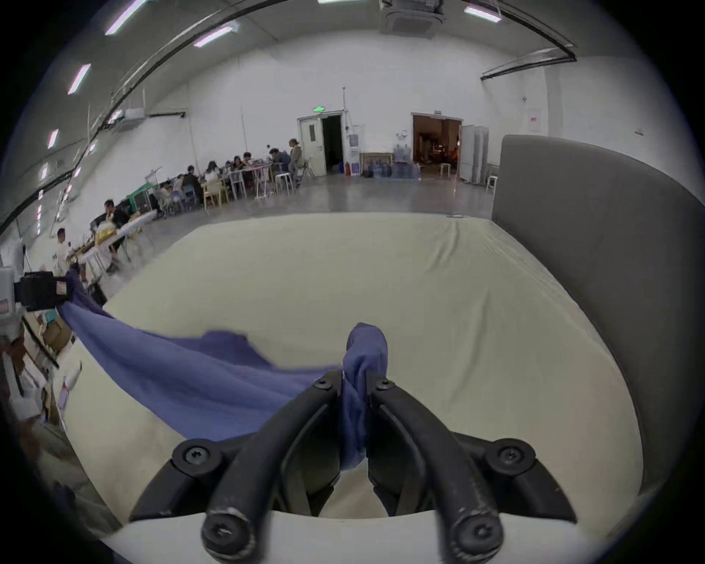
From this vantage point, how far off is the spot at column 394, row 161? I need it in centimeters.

Somewhere near 589.7 centimeters.

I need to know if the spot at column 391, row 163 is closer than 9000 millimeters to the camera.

yes

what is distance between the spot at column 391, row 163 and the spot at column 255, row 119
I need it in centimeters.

Roughly 486.4 centimeters.

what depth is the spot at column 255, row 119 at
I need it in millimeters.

I'd say 5115 millimeters.

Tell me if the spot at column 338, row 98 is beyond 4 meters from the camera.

yes

